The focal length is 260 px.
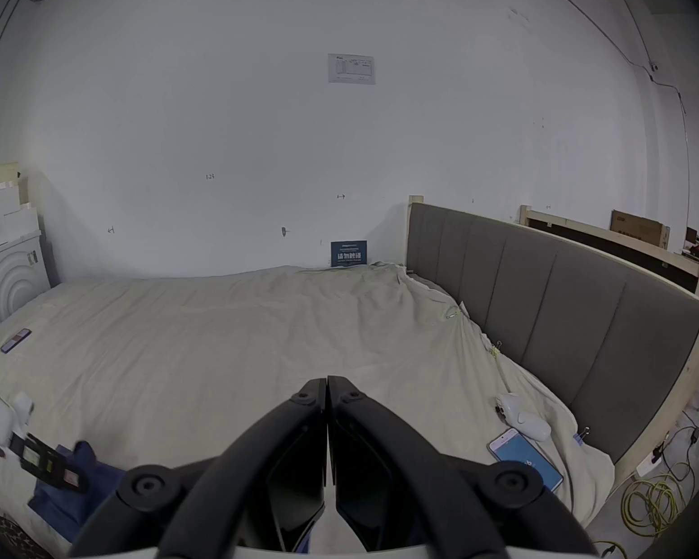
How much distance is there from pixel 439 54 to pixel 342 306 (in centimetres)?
138.5

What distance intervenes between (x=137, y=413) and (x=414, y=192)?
4.404 feet

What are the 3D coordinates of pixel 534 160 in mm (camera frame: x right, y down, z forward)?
(1218, -747, 1266)

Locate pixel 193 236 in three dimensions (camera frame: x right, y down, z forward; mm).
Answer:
(-751, -205, 1073)

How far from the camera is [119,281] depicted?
96.9 centimetres

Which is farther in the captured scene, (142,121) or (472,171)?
(472,171)

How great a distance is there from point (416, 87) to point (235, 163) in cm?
96.3

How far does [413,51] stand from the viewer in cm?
93.8

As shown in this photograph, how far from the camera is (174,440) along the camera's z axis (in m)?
0.319

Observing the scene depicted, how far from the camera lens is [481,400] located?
0.428 metres

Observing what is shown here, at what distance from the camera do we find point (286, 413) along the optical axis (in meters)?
0.076

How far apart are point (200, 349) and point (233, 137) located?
0.922m

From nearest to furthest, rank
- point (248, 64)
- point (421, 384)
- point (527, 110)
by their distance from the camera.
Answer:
point (421, 384) → point (248, 64) → point (527, 110)

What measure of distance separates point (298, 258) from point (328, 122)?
2.181 ft

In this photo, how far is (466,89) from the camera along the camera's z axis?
41.36 inches

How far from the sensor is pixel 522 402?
383 millimetres

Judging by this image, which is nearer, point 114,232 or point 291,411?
point 291,411

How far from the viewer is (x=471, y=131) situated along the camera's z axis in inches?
45.01

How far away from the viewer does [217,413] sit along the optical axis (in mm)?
397

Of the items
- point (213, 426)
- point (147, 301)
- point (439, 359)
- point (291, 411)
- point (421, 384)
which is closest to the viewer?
point (291, 411)

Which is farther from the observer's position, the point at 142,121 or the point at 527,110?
the point at 527,110

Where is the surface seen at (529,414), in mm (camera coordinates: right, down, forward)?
(328, 245, 347)

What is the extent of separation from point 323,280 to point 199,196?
0.708 meters
